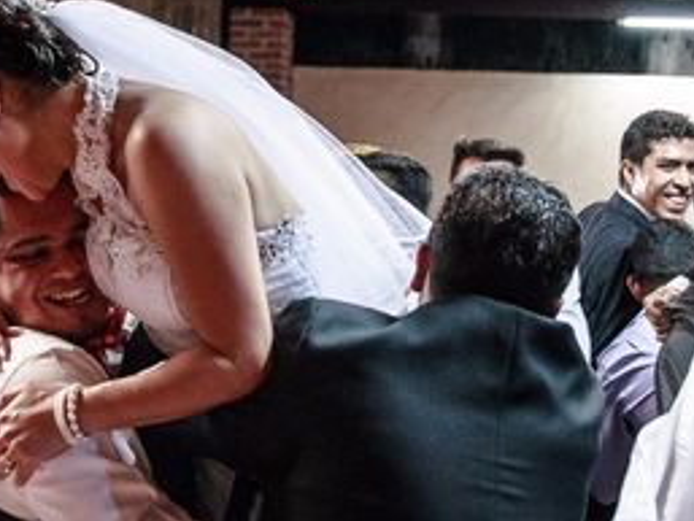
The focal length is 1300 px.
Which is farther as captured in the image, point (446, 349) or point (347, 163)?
point (347, 163)

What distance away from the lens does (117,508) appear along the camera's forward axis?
1572 mm

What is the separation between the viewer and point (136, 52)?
2033 millimetres

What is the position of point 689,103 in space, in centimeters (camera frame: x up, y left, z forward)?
(125, -271, 1058)

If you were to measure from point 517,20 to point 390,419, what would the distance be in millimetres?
9665

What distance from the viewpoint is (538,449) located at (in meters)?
1.56

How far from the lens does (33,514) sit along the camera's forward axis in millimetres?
1608

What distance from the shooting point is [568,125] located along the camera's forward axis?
10665 mm

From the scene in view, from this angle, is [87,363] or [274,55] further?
[274,55]

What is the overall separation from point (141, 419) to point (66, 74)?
55cm

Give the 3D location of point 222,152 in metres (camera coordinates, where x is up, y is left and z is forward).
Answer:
(0.14, 0.17, 1.71)

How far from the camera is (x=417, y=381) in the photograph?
151cm

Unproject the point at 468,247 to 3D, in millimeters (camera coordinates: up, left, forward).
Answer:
(17, -149, 1626)

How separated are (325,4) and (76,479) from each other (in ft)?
29.5

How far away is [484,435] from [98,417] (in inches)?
18.3

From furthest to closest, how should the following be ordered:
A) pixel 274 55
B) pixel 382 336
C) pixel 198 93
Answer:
pixel 274 55 > pixel 198 93 > pixel 382 336

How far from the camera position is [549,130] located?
1068cm

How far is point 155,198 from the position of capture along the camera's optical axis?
1.65 m

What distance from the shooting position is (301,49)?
10.9 metres

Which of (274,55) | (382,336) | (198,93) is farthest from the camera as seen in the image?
(274,55)

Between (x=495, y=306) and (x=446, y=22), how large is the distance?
9.55 meters

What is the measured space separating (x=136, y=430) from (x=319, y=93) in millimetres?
9235

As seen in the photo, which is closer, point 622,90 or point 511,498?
point 511,498
